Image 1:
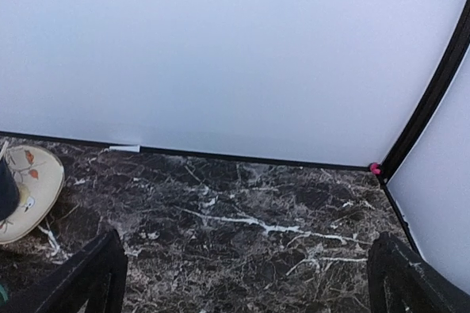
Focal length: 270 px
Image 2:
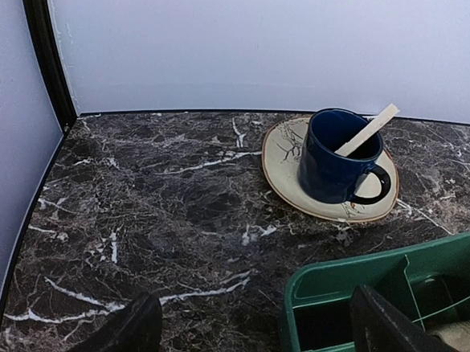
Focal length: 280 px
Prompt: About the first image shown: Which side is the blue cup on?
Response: left

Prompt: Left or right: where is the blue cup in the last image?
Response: right

